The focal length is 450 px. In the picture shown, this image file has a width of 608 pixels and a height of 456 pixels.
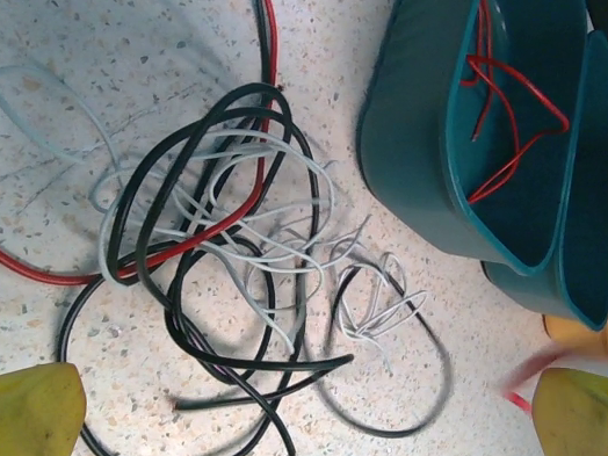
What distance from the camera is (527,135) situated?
1.151 ft

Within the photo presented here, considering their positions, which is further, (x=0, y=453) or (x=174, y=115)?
(x=174, y=115)

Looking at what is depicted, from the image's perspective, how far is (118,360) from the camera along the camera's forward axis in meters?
0.17

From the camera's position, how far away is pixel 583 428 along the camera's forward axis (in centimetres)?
7.8

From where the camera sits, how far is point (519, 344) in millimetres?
435

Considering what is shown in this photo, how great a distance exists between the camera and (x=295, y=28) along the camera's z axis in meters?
0.23

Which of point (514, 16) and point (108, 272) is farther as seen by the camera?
point (514, 16)

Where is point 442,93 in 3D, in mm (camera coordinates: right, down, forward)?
(65, -63, 210)

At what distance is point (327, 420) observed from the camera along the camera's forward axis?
25.0 centimetres

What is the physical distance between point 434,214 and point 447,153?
0.05 meters

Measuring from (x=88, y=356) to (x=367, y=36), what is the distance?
0.23 meters

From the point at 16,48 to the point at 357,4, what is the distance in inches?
7.37

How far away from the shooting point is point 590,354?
0.46 metres

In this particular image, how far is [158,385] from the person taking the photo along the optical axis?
0.18 m

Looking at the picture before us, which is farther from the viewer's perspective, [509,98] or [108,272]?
[509,98]

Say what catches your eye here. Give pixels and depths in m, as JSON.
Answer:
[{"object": "teal bin", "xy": [417, 121], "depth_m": 0.220}, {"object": "desk", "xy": [35, 16], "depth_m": 0.148}]

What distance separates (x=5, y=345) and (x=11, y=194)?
0.05 meters

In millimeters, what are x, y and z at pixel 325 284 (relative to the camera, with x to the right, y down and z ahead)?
(12, 31, 247)
